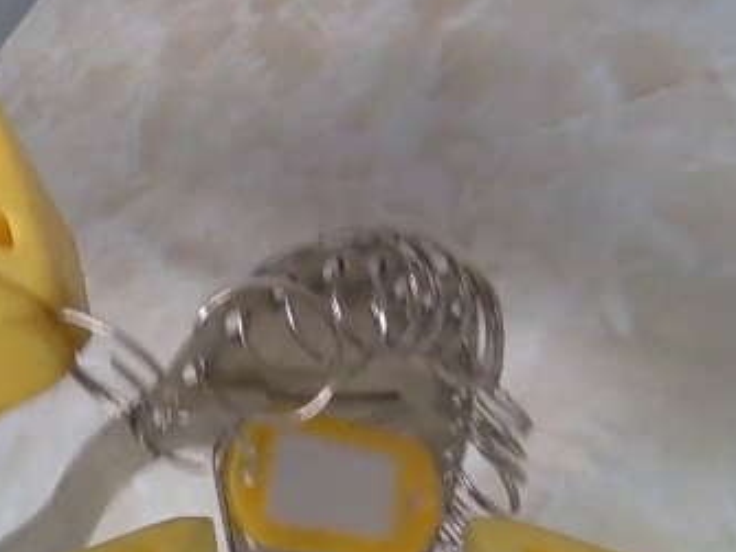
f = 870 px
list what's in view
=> A bunch of metal rings on a greyish holder, a yellow tag with a pale label, another yellow piece at the left, yellow gripper tips and a whitish fluffy surface.
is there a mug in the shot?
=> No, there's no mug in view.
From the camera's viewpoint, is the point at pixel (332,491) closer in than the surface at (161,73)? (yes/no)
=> yes
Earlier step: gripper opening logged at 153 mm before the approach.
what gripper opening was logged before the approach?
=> 153 mm
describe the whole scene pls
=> The wrist camera looks down at a cluster of shiny rings threaded along the curved edge of a greyish piece, with a yellow tag just below them. A second yellow piece with rings attached comes in from the left. It's all over a soft, off-white surface, and the image is a bit blurry.
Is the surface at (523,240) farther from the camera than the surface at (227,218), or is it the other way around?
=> the surface at (227,218)
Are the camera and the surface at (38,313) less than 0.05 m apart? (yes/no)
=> no
